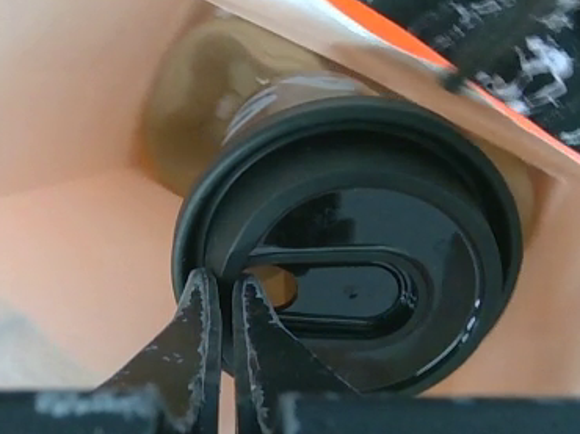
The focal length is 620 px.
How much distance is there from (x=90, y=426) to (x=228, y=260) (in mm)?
104

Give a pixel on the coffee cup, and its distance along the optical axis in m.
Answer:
(355, 243), 0.142 m

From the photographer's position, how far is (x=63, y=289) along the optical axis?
0.717 feet

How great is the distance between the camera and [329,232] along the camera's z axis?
0.464ft

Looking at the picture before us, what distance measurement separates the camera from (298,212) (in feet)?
0.458

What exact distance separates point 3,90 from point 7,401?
0.221 metres

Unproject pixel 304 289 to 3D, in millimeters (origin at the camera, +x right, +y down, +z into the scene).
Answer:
(3, 17, 149)

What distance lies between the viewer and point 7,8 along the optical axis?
20.6 cm

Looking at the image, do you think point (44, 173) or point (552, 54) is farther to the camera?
point (552, 54)

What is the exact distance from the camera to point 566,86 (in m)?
0.343

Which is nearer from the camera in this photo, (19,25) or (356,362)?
(356,362)

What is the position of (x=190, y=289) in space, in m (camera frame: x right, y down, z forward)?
(-0.021, 0.015, 0.129)

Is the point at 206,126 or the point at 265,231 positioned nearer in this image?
the point at 265,231

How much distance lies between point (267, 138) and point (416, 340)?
0.061 meters

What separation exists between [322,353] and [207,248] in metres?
0.038

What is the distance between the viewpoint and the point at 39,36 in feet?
0.762

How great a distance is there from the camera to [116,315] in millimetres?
225

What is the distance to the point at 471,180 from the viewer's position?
14.7cm
